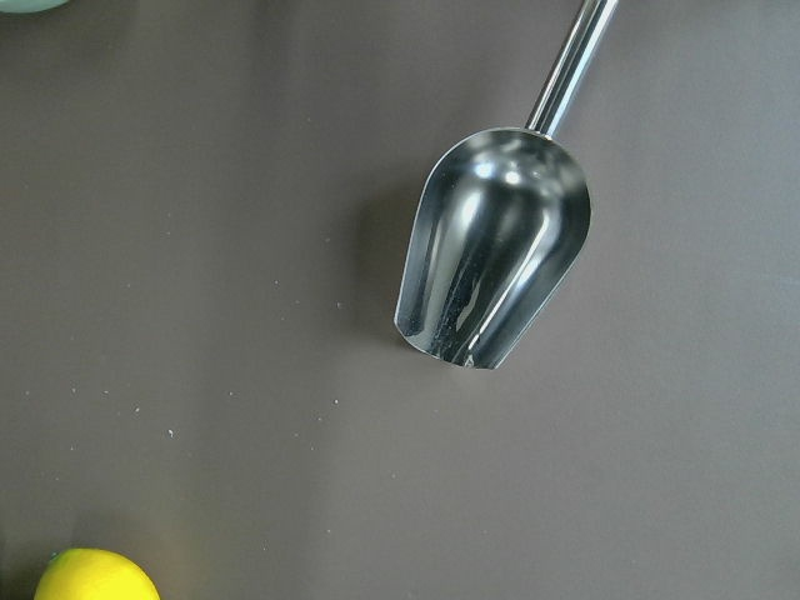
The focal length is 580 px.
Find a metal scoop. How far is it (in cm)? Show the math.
Position in the image: (501, 224)
Edge pixels: (442, 158), (587, 195)
Apparent span = √((587 - 442)² + (195 - 158)²) = 150 px
True span ≈ 8.4 cm
Distance = focal length · true span / apparent span = 580 · 8.4 / 150 = 32.5 cm
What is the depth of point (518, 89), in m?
0.365
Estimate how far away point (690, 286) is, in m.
0.366
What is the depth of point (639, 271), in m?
0.367
